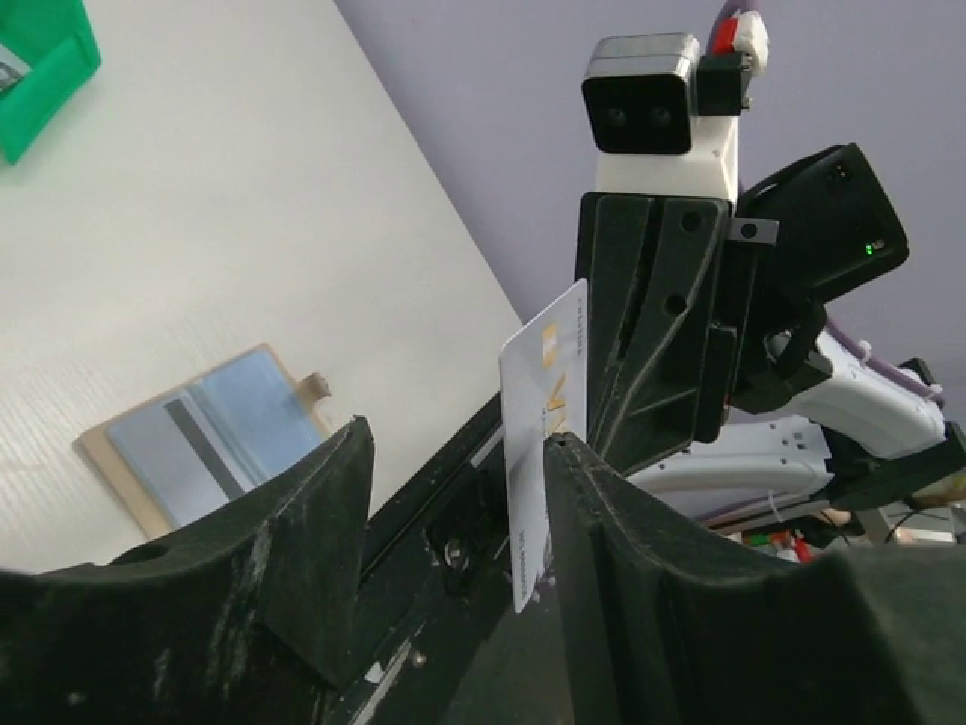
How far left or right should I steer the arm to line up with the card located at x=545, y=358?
2cm to the right

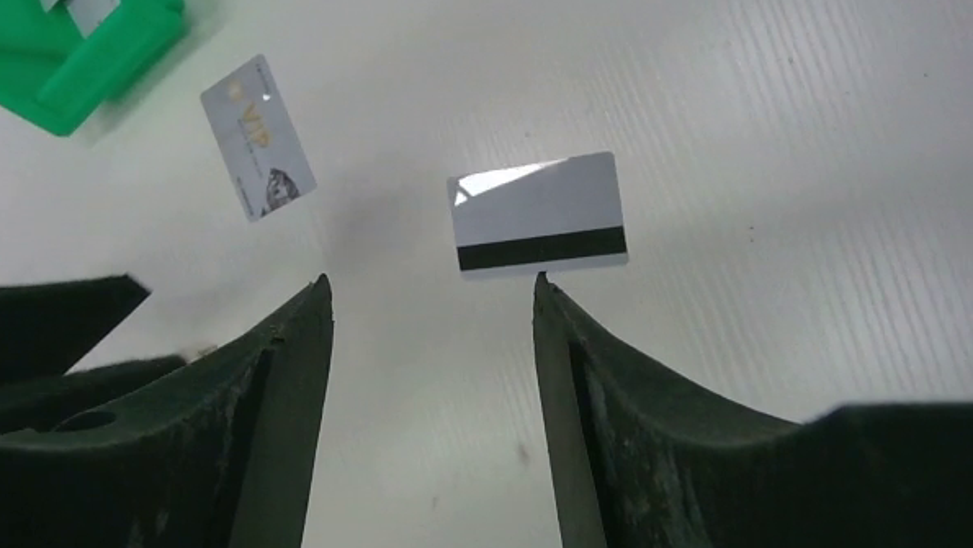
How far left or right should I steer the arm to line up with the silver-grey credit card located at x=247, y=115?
12cm to the left

